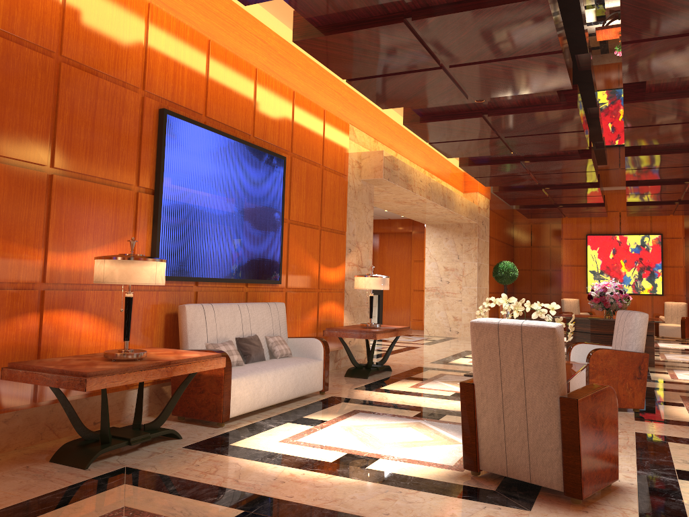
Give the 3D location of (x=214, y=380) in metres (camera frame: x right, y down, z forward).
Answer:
(-1.01, 1.14, 4.67)

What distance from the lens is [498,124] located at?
777 centimetres

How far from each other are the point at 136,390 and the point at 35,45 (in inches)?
107

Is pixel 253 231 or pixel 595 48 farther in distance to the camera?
pixel 595 48

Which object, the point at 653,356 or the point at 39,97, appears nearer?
the point at 39,97

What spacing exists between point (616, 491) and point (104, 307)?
3.67 m

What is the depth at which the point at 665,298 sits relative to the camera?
16638 mm

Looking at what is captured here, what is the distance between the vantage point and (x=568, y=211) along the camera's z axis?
15862 millimetres

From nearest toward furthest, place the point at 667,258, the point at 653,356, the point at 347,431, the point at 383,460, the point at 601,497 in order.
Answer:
the point at 601,497
the point at 383,460
the point at 347,431
the point at 653,356
the point at 667,258

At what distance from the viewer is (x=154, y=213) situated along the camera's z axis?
498cm

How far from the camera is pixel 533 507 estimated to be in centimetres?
314

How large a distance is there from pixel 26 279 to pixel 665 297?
1691 centimetres

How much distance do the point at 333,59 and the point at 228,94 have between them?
3.66 ft

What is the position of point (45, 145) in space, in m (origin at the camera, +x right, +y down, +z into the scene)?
(-2.04, -0.61, 4.07)

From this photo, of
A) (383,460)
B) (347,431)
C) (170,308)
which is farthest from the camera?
(170,308)

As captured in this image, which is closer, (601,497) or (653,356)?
(601,497)

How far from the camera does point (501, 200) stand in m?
18.9

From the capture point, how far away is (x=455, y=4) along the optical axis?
468cm

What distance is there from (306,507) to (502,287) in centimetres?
1662

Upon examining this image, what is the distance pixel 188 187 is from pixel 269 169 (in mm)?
1368

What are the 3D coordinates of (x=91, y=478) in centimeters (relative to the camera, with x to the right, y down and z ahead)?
(-143, 138, 339)

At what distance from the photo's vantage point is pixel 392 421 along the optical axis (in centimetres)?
504

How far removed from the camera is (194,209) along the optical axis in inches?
212
